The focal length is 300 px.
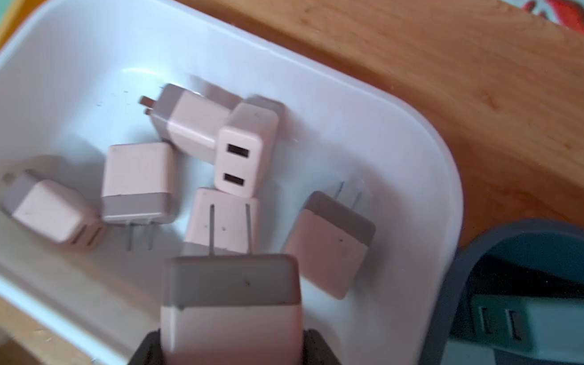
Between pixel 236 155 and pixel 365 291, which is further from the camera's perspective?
pixel 365 291

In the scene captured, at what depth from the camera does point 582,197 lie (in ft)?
0.795

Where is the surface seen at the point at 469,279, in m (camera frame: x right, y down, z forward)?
(0.103, 0.054, 0.207)

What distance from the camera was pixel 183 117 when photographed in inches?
6.46

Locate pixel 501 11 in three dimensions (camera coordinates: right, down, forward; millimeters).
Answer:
(166, -131, 281)

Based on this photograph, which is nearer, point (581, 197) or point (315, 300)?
point (315, 300)

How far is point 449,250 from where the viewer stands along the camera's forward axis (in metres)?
0.147

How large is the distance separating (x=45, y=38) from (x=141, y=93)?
6.7 cm

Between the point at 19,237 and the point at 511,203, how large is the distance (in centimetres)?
31.2

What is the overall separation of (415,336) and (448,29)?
0.751 feet

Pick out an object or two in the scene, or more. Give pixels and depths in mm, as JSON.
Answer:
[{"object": "dusty pink plug", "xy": [230, 309], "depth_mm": 80}]

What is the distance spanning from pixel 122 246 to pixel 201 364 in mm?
136

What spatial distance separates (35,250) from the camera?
149mm

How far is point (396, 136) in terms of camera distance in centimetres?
17.3

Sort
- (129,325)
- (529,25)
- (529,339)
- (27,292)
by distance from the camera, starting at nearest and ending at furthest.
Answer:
1. (27,292)
2. (129,325)
3. (529,339)
4. (529,25)

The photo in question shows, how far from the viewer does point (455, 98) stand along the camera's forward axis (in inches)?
9.83

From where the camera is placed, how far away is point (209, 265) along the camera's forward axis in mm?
82

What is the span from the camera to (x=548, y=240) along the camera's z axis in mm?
159
